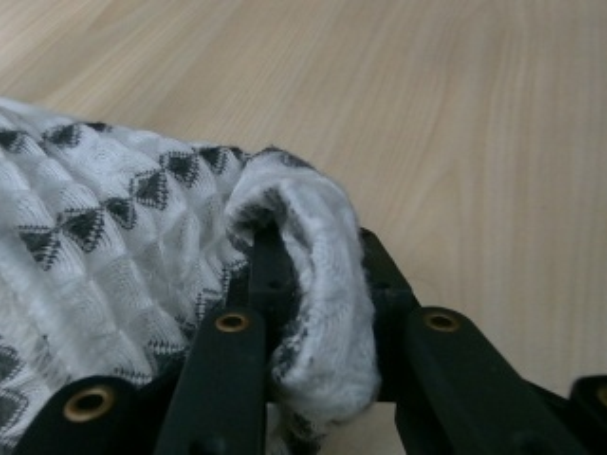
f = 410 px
further back: the surface at 245,226 or the surface at 598,50:
The surface at 598,50.
further back: the surface at 245,319 or the surface at 543,370:
The surface at 543,370.
further back: the surface at 162,277 or the surface at 323,40:
The surface at 323,40.
the surface at 65,317 camera distance:
3.4 in.
